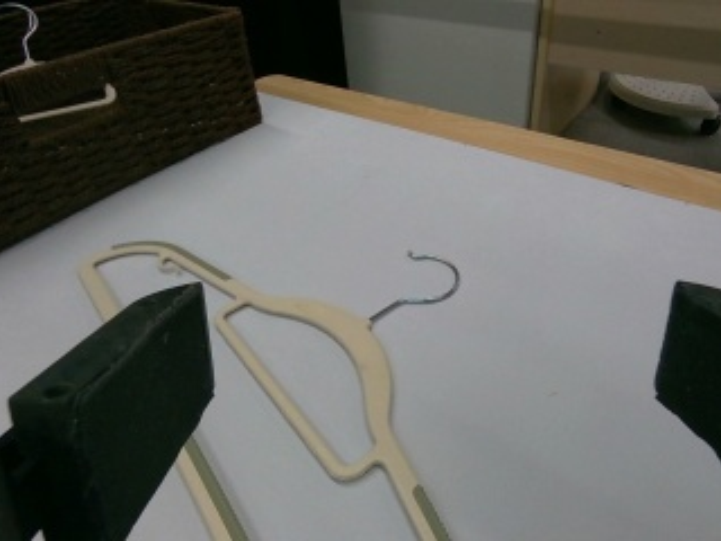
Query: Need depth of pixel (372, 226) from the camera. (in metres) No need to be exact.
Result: 0.39 metres.
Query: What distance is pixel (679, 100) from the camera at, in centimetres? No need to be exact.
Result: Maybe 156 centimetres.
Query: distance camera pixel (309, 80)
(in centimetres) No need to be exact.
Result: Roughly 166 centimetres.
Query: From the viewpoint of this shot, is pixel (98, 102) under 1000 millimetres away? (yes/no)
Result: Yes
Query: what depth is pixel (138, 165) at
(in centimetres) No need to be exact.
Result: Roughly 48 centimetres from the viewpoint.
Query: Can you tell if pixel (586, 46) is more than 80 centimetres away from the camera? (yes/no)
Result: Yes
